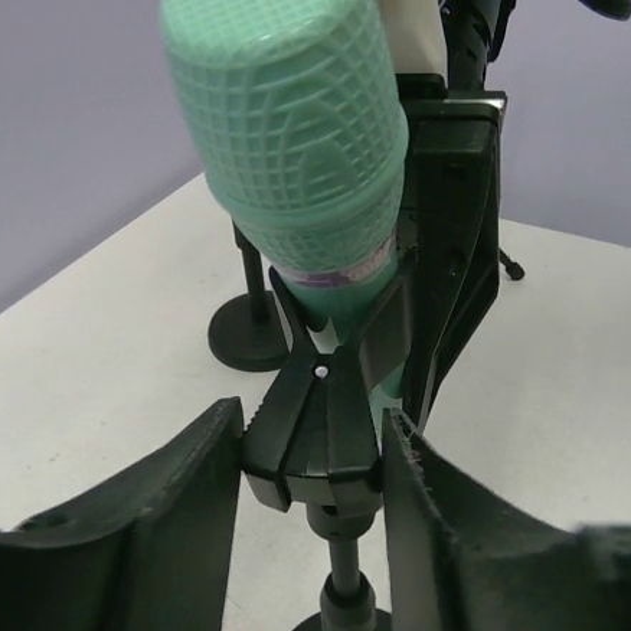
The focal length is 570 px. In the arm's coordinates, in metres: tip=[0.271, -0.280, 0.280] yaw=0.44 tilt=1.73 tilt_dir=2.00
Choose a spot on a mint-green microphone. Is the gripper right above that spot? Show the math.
Mint-green microphone: at (285, 82)
Spot straight below the gripper: (328, 625)
Error right in the image: about -0.001 m
Error up in the image: about 0.010 m
Image right, in the arm's axes = (cos(yaw), sin(yaw)) = (cos(0.44), sin(0.44)) = (0.905, 0.426)
Image up, in the arm's axes = (-sin(yaw), cos(yaw)) = (-0.426, 0.905)
Move = error right * image right + error up * image up = -0.001 * (0.905, 0.426) + 0.010 * (-0.426, 0.905) = (-0.005, 0.009) m
New position = tip + move = (0.271, -0.280) + (-0.005, 0.009) = (0.266, -0.271) m
Distance to move = sqrt((-0.005)^2 + 0.009^2) = 0.010 m
Lined up (within 0.02 m)? 0.010 < 0.02, so yes
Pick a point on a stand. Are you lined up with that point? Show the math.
Stand: at (244, 330)
Spot straight below the gripper: (328, 625)
Error right in the image: about -0.092 m
Error up in the image: about 0.332 m
Image right, in the arm's axes = (cos(yaw), sin(yaw)) = (cos(0.44), sin(0.44)) = (0.905, 0.426)
Image up, in the arm's axes = (-sin(yaw), cos(yaw)) = (-0.426, 0.905)
Move = error right * image right + error up * image up = -0.092 * (0.905, 0.426) + 0.332 * (-0.426, 0.905) = (-0.225, 0.261) m
New position = tip + move = (0.271, -0.280) + (-0.225, 0.261) = (0.046, -0.019) m
Distance to move = sqrt((-0.225)^2 + 0.261^2) = 0.345 m
Lined up (within 0.02 m)? 0.345 >= 0.02, so no
